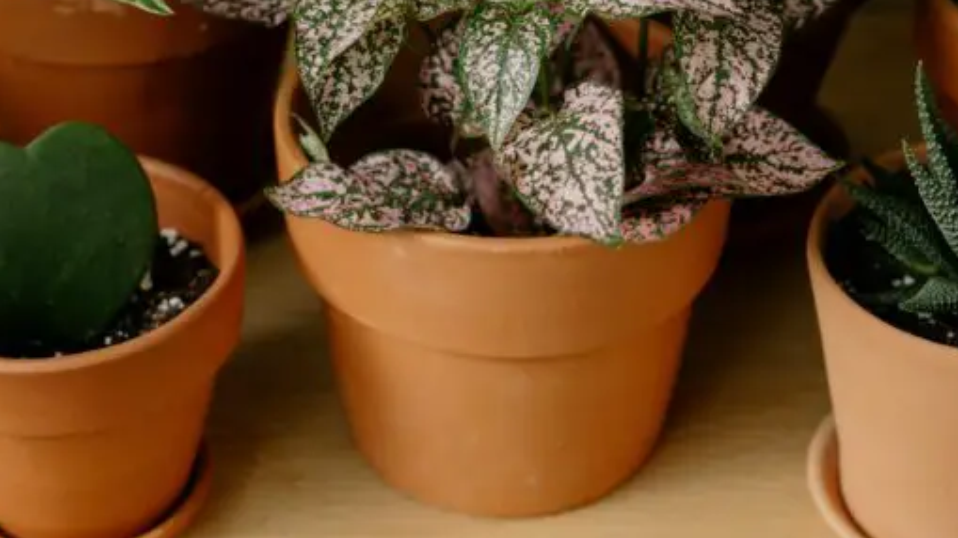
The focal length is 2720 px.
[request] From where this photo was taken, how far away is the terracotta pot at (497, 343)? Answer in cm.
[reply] The camera sees the terracotta pot at (497, 343) at a depth of 68.8 centimeters.
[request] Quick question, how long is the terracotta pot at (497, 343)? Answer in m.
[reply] The true length of the terracotta pot at (497, 343), not its pixel size, is 0.109 meters.
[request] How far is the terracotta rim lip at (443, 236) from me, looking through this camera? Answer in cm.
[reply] From the viewpoint of this photo, the terracotta rim lip at (443, 236) is 67.4 centimeters away.
